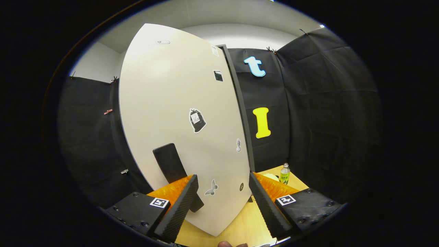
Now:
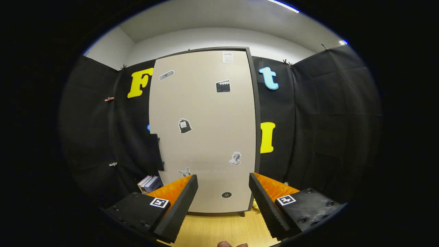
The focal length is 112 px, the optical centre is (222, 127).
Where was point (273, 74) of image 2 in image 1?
[259, 62]
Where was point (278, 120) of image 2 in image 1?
[271, 104]
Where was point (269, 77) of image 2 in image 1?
[255, 66]
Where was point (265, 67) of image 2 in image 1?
[250, 56]
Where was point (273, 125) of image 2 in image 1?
[266, 109]
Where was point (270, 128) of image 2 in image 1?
[264, 112]
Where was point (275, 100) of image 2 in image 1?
[264, 86]
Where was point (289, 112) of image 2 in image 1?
[281, 95]
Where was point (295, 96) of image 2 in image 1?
[284, 80]
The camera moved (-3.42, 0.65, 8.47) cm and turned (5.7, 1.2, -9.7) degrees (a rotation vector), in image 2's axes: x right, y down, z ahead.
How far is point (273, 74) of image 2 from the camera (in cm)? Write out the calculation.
In image 1: (259, 62)
Lens distortion: too large to triangulate
Depth ≈ 88.1 cm
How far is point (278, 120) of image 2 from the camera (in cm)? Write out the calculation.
In image 1: (271, 104)
Lens distortion: too large to triangulate
Depth ≈ 91.3 cm
